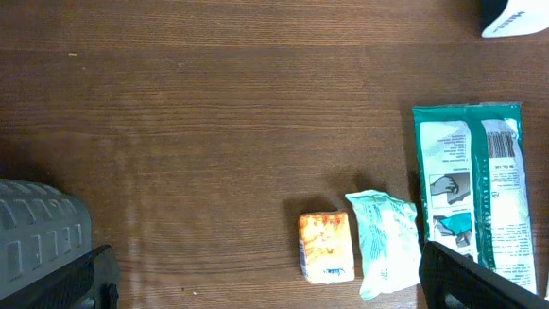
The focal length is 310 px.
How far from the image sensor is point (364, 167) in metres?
0.37

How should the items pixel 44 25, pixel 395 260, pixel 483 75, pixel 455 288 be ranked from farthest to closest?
1. pixel 483 75
2. pixel 44 25
3. pixel 395 260
4. pixel 455 288

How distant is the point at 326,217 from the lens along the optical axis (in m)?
0.34

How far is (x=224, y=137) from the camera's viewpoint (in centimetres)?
36.2

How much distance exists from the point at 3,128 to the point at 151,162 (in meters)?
0.17

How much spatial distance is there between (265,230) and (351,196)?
105 mm

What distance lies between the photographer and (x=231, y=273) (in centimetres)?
35.3

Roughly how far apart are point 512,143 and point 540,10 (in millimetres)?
152

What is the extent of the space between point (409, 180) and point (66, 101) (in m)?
0.42

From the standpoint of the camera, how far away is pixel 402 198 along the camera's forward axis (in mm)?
372

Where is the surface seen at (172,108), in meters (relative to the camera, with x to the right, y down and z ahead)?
(-0.121, -0.055, 0.361)

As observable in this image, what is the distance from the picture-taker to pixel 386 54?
38.3 cm

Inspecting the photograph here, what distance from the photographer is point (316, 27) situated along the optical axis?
14.93 inches

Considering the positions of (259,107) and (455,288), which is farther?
(259,107)

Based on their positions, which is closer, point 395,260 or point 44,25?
point 395,260

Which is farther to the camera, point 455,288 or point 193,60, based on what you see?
point 193,60

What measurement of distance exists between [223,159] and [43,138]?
0.21 m

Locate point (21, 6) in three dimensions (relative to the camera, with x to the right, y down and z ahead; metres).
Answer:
(-0.302, -0.177, 0.358)

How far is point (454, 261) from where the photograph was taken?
0.08 meters

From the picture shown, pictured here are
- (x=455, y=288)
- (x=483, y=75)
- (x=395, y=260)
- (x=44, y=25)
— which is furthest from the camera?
(x=483, y=75)

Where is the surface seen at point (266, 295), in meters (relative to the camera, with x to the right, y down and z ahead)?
(-0.009, 0.163, 0.354)

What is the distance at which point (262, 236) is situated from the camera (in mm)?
358

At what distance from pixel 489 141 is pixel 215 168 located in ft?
1.07
